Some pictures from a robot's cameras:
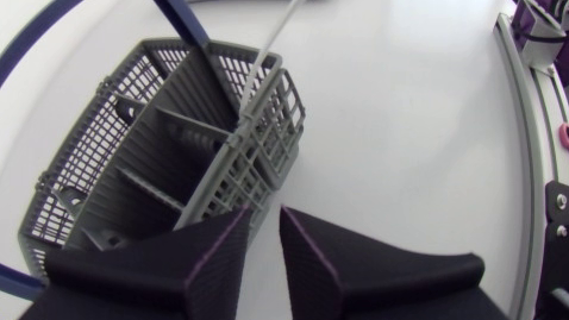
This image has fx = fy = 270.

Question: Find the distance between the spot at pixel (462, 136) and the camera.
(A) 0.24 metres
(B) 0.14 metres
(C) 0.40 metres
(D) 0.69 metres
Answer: (A) 0.24 metres

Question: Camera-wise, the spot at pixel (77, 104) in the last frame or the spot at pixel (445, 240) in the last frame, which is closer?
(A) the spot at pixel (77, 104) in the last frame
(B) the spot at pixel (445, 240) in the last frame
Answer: (B) the spot at pixel (445, 240) in the last frame

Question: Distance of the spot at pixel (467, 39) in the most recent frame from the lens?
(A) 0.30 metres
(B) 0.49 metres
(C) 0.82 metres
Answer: (A) 0.30 metres

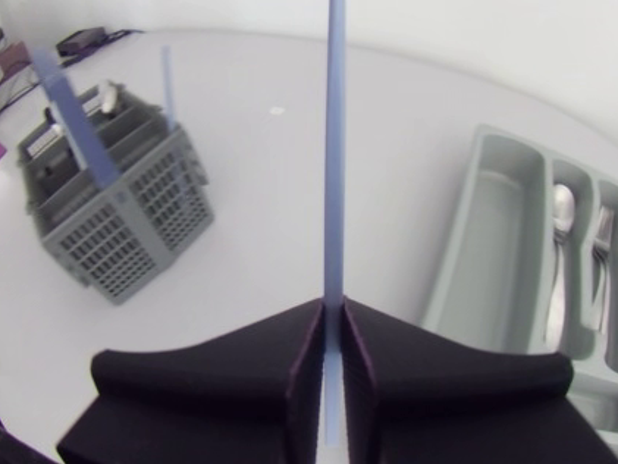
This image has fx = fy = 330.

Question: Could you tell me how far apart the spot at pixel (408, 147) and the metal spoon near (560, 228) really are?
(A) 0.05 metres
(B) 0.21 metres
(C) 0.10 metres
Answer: (B) 0.21 metres

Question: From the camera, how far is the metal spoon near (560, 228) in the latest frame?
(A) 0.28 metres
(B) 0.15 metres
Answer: (A) 0.28 metres

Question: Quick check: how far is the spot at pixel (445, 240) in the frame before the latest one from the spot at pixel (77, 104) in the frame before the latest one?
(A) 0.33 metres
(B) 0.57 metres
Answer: (B) 0.57 metres

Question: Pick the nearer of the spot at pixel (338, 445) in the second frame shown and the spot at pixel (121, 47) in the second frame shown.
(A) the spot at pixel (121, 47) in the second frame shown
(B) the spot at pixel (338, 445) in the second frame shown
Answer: (B) the spot at pixel (338, 445) in the second frame shown

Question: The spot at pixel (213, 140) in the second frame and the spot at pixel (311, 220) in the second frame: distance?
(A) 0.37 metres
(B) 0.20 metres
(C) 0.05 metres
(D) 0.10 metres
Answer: (B) 0.20 metres

